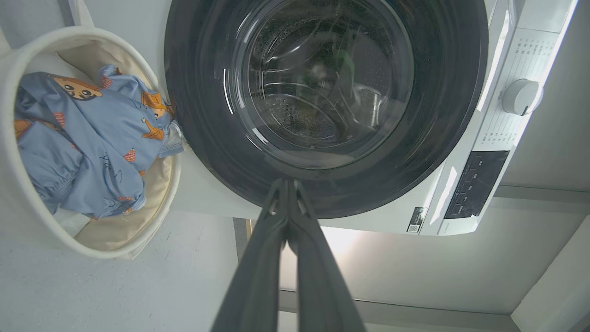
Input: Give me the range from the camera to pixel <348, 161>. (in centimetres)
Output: approximately 43.1 cm
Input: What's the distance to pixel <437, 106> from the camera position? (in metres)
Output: approximately 0.348 m
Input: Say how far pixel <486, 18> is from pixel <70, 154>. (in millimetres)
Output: approximately 546 mm
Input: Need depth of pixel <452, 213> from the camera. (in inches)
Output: approximately 18.1 in
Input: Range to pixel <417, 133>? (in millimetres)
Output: approximately 377 mm
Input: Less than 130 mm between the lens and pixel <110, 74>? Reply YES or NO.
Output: NO
